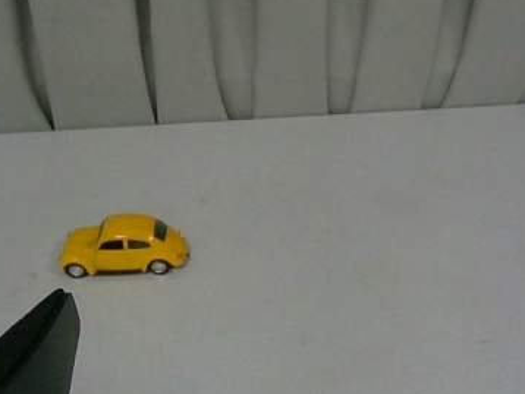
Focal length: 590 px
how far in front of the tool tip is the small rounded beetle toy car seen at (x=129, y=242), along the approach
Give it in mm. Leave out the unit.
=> 296
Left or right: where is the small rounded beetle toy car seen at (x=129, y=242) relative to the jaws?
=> left
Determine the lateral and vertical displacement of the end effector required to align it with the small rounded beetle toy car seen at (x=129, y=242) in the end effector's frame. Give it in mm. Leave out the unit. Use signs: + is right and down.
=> (-97, 220)
